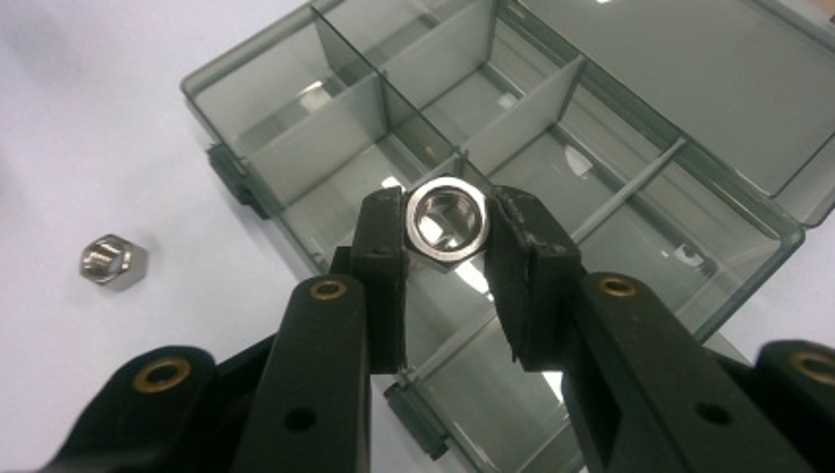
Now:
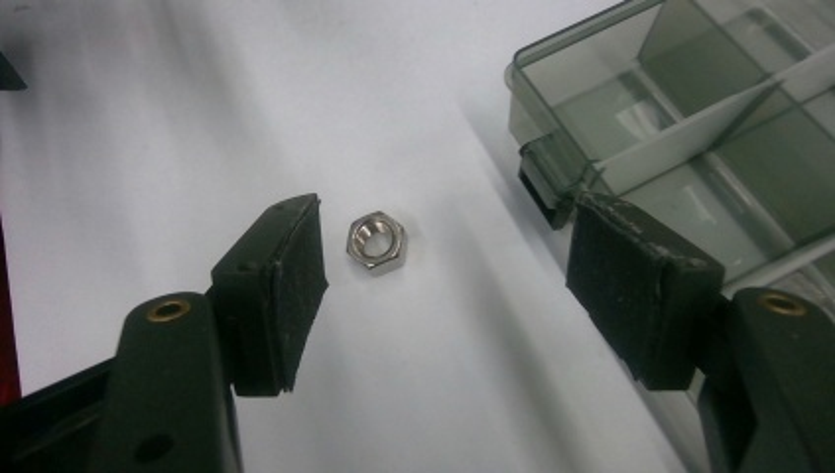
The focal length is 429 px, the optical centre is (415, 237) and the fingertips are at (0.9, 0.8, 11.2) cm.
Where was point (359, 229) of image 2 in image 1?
[91, 253]
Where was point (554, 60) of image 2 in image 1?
[232, 81]
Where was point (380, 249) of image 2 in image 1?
[115, 266]
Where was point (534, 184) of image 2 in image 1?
[230, 185]
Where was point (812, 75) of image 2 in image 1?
[417, 70]
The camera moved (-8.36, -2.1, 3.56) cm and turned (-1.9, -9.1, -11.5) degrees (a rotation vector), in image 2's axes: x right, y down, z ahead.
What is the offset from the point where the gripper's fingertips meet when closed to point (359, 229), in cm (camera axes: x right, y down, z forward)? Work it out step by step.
Match in image 1: (91, 253)
Lens distortion: small
With the camera's turn undone = (91, 253) rotated by (1.9, 9.1, 11.5) degrees = (191, 186)
Disparity in x = 191 - 359 = -168 px
Pixels from centre = 191 - 415 = -224 px
Depth = (focal length * move right - pixels from centre * move ahead) / disparity = (429 * (-8.36) - (-224) * 3.56) / (-168) = (-3586.44 - (-797.44)) / (-168) = -2789 / (-168) = 16.6 cm
Right of the camera = (x - centre x) * depth / focal length = (359 - 415) * 16.6 / 429 = -2.2 cm
Down from the camera = (y - centre y) * depth / focal length = (229 - 237) * 16.6 / 429 = -0.3 cm
From the fingertips = (right, down, depth) - fingertips = (-2.2, -0.3, 16.6) - (0.9, 0.8, 11.2) = (-3.1, -1.1, 5.4) cm
If I closed now, would that point be between the fingertips? no
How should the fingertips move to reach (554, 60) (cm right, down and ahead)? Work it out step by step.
Match in image 1: (232, 81)
Lens distortion: small
With the camera's turn undone = (232, 81) rotated by (1.9, 9.1, 11.5) degrees = (340, 47)
Disparity in x = 340 - 554 = -214 px
Pixels from centre = 340 - 415 = -75 px
Depth = (focal length * move right - pixels from centre * move ahead) / disparity = (429 * (-8.36) - (-75) * 3.56) / (-214) = (-3586.44 - (-267)) / (-214) = -3319.44 / (-214) = 15.5 cm
Right of the camera = (x - centre x) * depth / focal length = (554 - 415) * 15.5 / 429 = 5.0 cm
Down from the camera = (y - centre y) * depth / focal length = (60 - 237) * 15.5 / 429 = -6.4 cm
From the fingertips = (right, down, depth) - fingertips = (5.0, -6.4, 15.5) - (0.9, 0.8, 11.2) = (4.1, -7.2, 4.3) cm
If I closed now, would that point be between the fingertips? no
